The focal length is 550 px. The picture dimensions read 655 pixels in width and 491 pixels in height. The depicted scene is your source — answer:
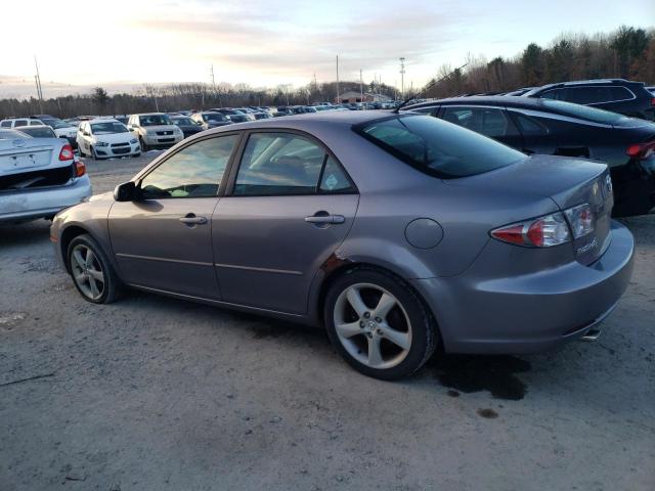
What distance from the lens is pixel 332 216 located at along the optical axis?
323cm

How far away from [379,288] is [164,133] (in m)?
22.6

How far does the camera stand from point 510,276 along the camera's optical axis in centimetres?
277

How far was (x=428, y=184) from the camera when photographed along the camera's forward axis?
3033 millimetres

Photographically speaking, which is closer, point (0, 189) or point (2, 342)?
point (2, 342)

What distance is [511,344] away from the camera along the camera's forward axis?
2861 mm

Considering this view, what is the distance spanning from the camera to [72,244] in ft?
16.3

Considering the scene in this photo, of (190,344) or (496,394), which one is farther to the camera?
(190,344)

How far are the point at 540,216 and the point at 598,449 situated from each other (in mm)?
1115

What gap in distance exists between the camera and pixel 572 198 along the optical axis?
114 inches

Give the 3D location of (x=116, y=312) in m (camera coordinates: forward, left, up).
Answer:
(4.69, 1.79, -0.57)

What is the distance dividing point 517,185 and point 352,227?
92 cm

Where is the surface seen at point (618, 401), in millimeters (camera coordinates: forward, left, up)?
(2900, -1525, -817)

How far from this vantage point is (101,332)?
4.28m

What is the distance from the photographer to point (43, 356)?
3930 millimetres

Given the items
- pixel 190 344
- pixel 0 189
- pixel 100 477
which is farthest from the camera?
pixel 0 189

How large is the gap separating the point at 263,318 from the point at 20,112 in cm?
8890

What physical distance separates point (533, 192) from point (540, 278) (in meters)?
0.45

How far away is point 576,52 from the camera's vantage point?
71.9 m

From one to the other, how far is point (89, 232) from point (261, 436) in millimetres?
2798

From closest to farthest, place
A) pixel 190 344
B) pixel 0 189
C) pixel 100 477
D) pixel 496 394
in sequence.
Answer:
pixel 100 477
pixel 496 394
pixel 190 344
pixel 0 189

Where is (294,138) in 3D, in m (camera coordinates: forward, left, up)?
(3.61, 0.22, 0.70)

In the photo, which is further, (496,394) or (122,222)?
(122,222)
